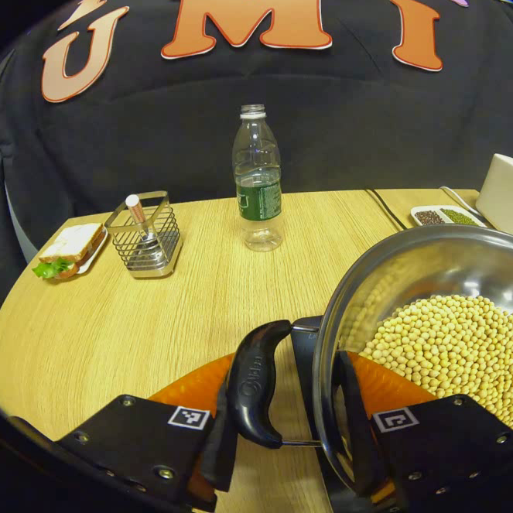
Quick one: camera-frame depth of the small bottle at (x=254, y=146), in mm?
251 mm
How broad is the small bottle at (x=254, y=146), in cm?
5.4 cm
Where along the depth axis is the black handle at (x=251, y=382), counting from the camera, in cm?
8.7 cm
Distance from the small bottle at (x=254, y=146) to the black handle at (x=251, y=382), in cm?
24.7 cm
